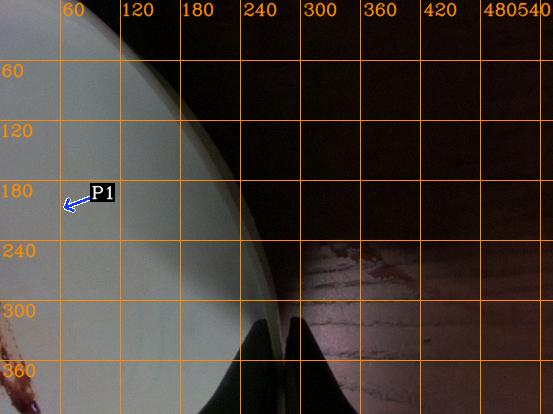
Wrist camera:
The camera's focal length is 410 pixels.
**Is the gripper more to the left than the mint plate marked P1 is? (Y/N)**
N.

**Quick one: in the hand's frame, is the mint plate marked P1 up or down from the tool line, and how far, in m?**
Up 0.024m.

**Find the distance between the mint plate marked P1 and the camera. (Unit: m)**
Approx. 0.111m.

